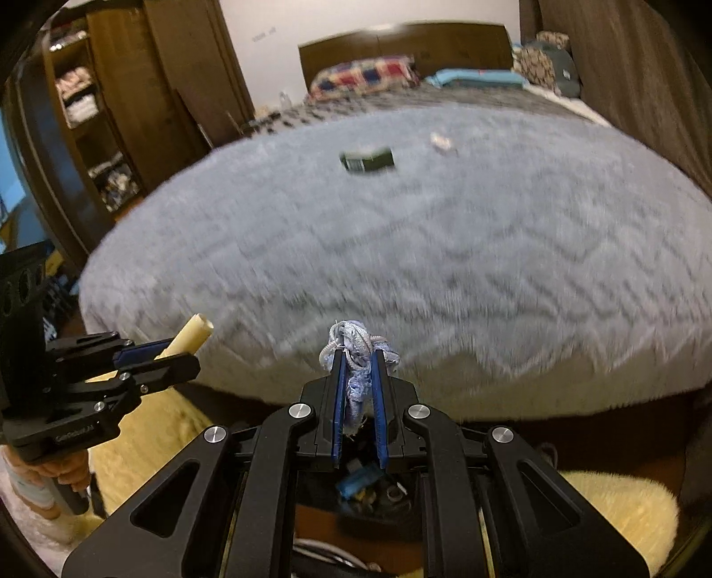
i need the depth for point (x=510, y=485)
A rough figure will do.
0.05 metres
i need the depth for point (x=177, y=368)
A rough figure will do.
0.14 metres
i need the depth for point (x=407, y=258)
A rough figure will do.
0.21 metres
i need the depth for the crumpled blue-white wad at (x=358, y=351)
A rough figure will do.
0.14 metres
i need the depth for point (x=418, y=420)
A rough figure will do.
0.08 metres
